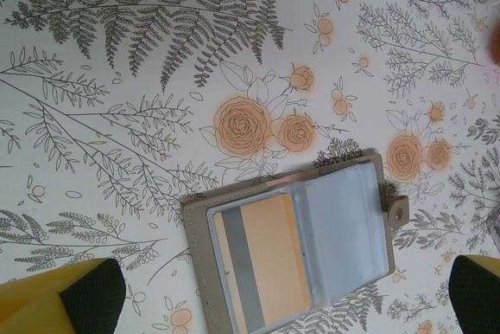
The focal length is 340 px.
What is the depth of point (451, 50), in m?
0.308
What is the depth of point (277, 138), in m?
0.238
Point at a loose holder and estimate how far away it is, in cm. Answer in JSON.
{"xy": [198, 235], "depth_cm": 21.1}
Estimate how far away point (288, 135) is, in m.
0.242
